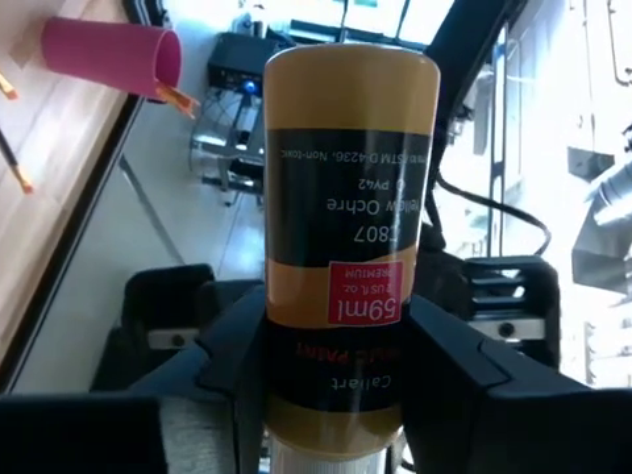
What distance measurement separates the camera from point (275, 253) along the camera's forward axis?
85mm

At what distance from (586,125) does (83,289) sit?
3.665 meters

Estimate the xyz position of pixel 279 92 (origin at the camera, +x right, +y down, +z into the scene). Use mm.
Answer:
(-7, -27, 78)

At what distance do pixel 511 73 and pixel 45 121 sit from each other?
4635 millimetres

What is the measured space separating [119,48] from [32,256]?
0.264 metres

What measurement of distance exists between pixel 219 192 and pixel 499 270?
4391 millimetres

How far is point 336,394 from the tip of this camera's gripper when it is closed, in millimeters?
30

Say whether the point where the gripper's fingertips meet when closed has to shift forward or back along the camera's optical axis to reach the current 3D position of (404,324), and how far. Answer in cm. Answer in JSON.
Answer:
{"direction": "back", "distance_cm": 2.3}

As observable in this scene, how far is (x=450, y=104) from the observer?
0.293 meters

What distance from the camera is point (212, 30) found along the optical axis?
3.277 m

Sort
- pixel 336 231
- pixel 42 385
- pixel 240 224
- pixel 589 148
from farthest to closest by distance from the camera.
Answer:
pixel 240 224
pixel 589 148
pixel 42 385
pixel 336 231

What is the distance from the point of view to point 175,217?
3.347 metres

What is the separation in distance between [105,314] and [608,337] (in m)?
3.159

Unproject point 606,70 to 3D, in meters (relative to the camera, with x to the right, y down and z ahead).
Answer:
(2.187, -1.256, 3.303)

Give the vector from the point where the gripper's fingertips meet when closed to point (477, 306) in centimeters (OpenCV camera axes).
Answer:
(6.4, 1.2, 7.9)

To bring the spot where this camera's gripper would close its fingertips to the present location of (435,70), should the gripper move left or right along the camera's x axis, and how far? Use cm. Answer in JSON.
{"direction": "right", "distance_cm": 1.7}

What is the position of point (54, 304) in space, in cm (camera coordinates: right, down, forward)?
(-32.8, 8.5, 52.0)

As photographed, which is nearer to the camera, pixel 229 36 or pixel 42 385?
pixel 42 385

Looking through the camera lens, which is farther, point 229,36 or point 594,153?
point 229,36

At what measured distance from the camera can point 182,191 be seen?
3.358m

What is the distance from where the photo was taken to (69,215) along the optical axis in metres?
0.547

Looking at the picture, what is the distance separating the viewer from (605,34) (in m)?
3.385

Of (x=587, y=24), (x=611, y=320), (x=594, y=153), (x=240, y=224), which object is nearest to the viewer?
(x=611, y=320)

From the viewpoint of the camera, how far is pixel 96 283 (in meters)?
2.347

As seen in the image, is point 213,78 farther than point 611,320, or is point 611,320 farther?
point 213,78

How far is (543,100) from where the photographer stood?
3.780 metres

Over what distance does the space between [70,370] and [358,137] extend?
8.682 feet
